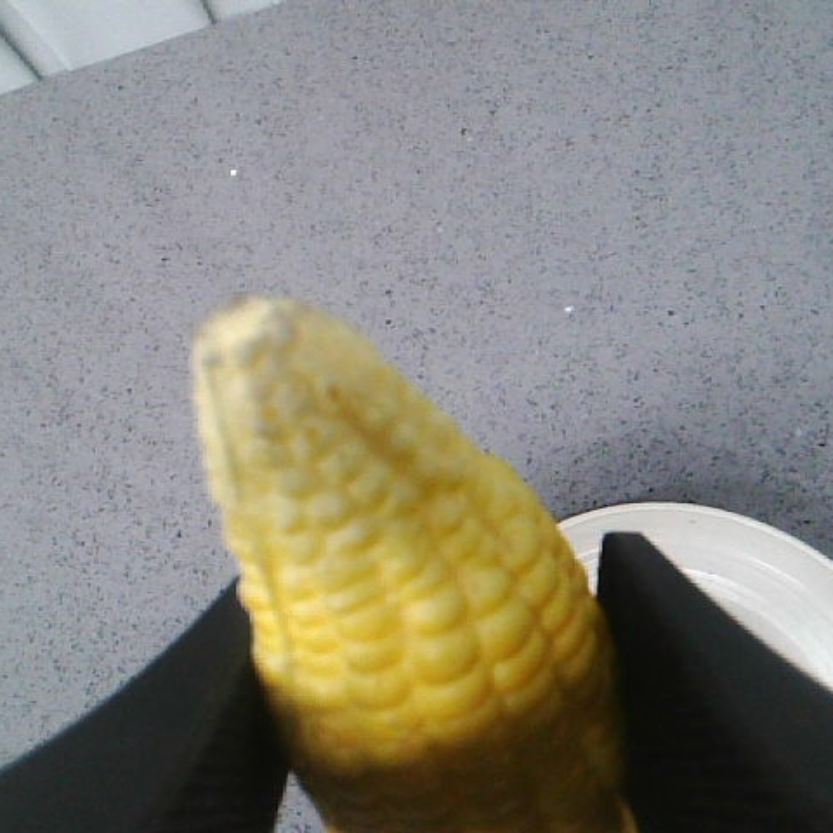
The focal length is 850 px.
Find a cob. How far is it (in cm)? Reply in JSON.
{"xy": [434, 655], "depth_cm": 8.5}
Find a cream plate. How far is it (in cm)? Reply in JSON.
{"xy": [776, 585], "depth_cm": 34.6}
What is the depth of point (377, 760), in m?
0.087
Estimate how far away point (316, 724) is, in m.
0.073
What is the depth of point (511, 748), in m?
0.089
